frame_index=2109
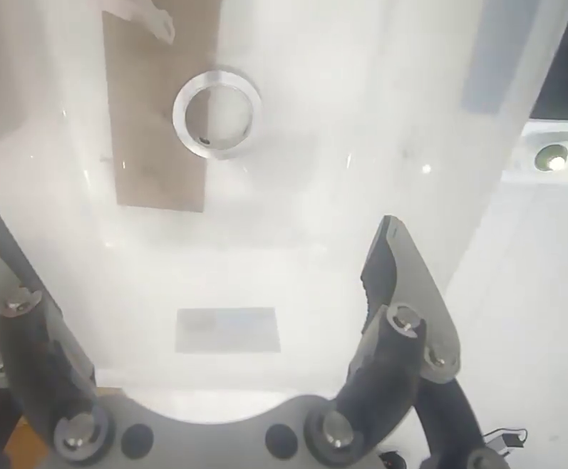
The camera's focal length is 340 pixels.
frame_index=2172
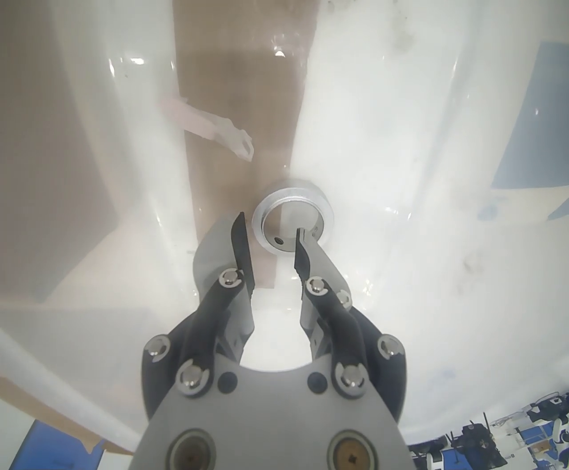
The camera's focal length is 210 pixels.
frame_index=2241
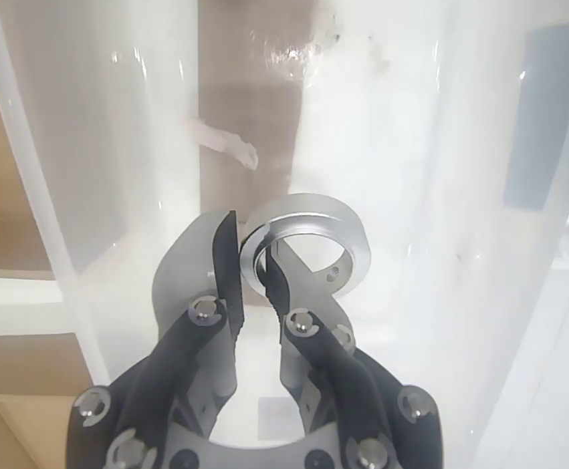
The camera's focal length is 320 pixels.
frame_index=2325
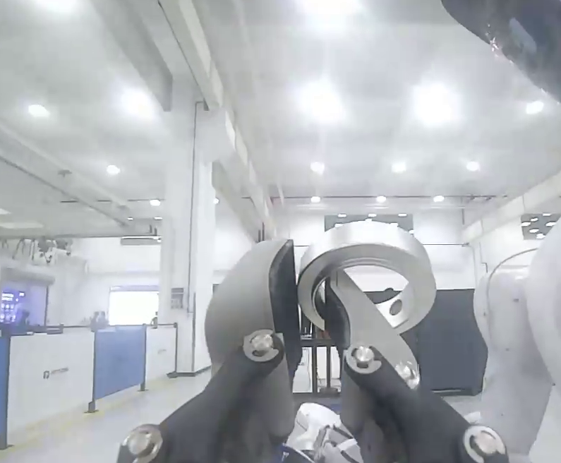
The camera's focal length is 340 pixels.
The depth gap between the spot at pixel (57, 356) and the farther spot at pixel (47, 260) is 276.1cm.
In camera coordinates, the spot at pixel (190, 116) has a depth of 656.5cm.
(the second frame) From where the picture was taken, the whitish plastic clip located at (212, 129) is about 11.1cm away.
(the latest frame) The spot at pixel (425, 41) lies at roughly 505.8cm from the camera.
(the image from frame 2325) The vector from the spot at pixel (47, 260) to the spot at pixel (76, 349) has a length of 323.2cm.
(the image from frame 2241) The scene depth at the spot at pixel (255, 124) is 19.2cm.
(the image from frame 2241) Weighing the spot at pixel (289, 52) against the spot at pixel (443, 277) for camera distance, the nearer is the spot at pixel (289, 52).
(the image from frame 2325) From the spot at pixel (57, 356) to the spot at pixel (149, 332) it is 179.2cm.
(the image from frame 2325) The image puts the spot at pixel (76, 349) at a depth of 431.1cm.
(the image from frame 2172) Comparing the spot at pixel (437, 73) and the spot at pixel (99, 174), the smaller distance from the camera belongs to the spot at pixel (437, 73).
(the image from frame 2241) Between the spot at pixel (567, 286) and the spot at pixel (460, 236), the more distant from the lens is the spot at pixel (567, 286).
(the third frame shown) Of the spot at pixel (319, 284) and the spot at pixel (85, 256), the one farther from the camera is the spot at pixel (85, 256).
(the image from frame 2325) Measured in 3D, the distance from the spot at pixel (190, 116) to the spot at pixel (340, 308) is 698.1cm.
